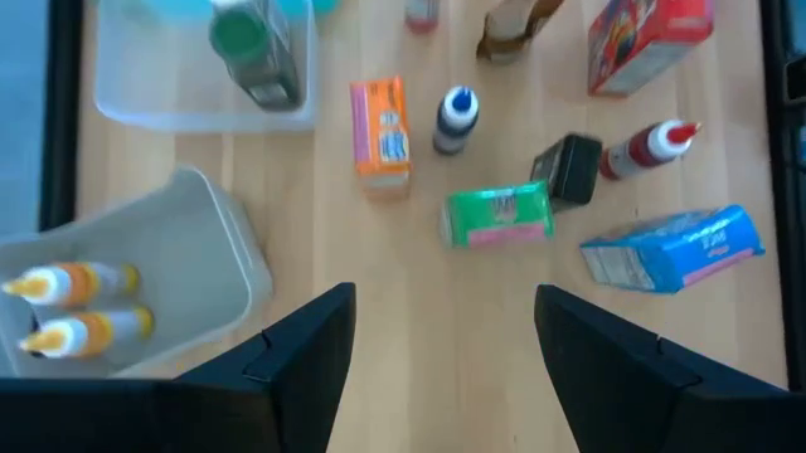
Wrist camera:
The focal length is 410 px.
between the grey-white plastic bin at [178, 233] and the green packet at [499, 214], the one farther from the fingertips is the grey-white plastic bin.
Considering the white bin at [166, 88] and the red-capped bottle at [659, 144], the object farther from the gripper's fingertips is the white bin.
